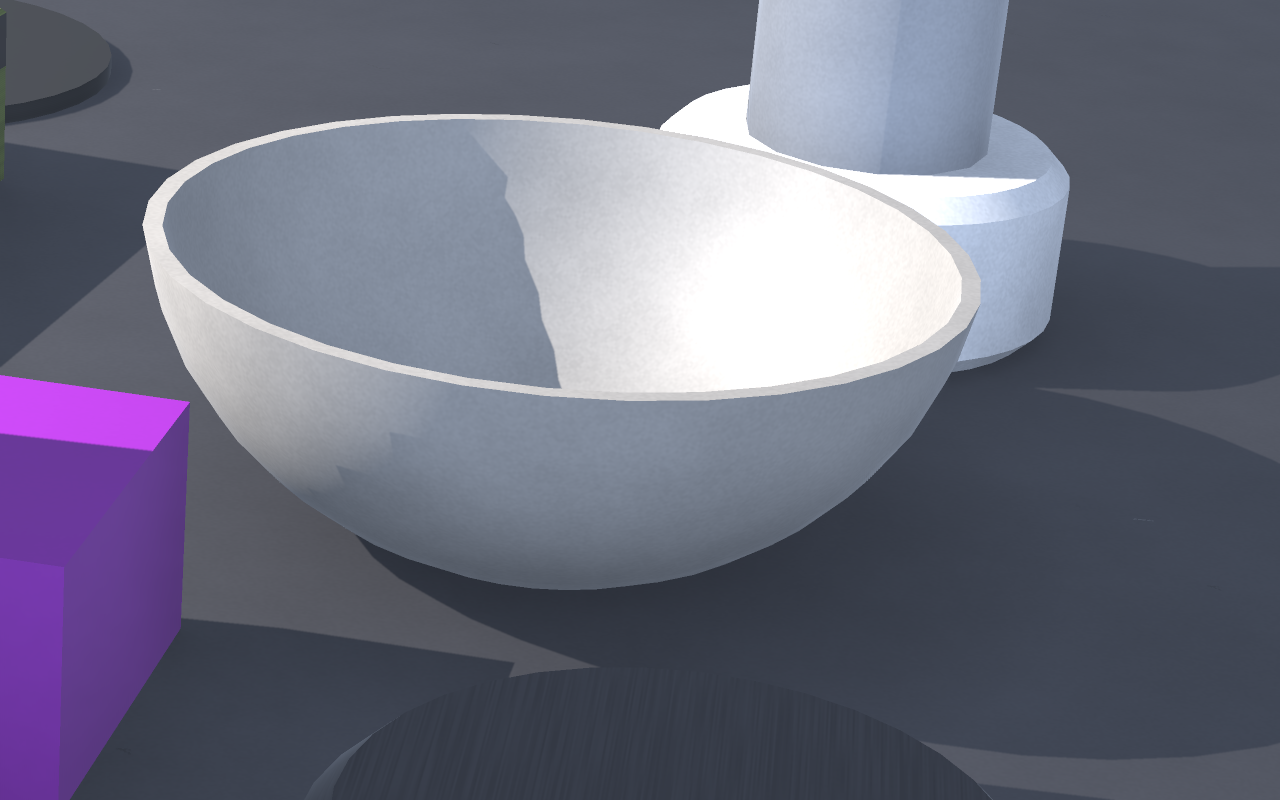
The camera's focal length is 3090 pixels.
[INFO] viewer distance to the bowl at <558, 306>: 54.2 cm
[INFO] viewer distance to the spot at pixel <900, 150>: 57.1 cm
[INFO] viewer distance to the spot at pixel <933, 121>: 57.1 cm
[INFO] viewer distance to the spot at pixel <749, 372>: 52.8 cm
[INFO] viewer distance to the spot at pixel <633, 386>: 53.4 cm
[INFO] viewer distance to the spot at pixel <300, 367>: 43.5 cm
